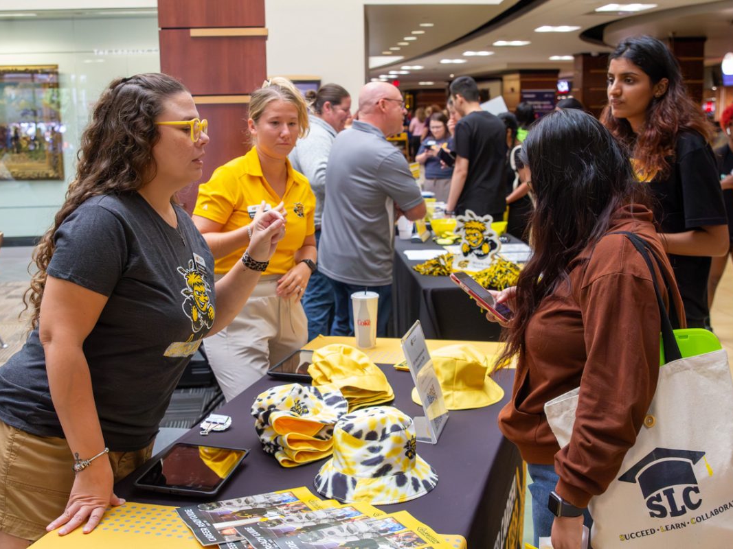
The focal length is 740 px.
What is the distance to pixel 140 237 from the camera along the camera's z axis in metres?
1.43

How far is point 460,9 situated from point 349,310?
640 centimetres

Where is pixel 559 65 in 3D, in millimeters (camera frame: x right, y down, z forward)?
(5205, -5644, 19963)

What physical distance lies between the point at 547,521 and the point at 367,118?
241 cm

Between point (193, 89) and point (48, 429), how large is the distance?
2388 millimetres

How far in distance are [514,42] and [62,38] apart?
359 inches

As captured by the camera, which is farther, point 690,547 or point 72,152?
point 72,152

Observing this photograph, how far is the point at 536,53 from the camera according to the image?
53.6 ft

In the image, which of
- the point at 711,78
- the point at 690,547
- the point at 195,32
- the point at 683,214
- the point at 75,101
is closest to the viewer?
the point at 690,547

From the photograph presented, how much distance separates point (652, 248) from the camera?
4.23 ft

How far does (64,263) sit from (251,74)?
237 cm

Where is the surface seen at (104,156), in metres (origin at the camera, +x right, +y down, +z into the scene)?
(-0.52, -0.24, 1.46)

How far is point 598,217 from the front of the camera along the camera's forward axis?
4.43 feet

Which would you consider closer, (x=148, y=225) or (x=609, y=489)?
(x=609, y=489)

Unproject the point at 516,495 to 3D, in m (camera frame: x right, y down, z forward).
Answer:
(0.42, 0.62, 2.06)

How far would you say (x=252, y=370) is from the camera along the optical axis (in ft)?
7.88

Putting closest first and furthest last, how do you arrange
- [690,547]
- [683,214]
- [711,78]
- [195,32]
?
[690,547], [683,214], [195,32], [711,78]

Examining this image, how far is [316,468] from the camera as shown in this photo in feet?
5.05

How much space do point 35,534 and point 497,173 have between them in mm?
4274

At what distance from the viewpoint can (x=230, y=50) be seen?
3.46 m

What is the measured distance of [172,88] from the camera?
1515mm

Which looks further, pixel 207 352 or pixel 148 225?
pixel 207 352

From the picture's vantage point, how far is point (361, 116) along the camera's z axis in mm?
3594
